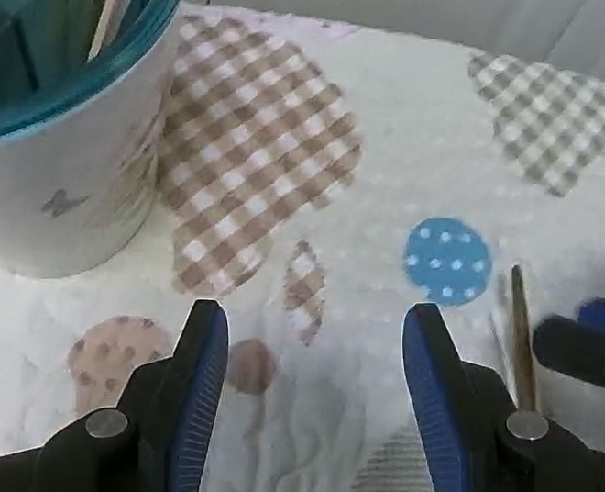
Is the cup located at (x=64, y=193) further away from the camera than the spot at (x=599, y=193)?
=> no
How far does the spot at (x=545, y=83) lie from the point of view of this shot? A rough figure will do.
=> approx. 299 millimeters
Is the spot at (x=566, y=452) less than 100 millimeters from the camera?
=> yes
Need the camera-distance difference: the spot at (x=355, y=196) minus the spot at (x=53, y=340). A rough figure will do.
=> approx. 47 millimeters
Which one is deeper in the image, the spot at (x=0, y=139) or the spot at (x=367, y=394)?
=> the spot at (x=367, y=394)
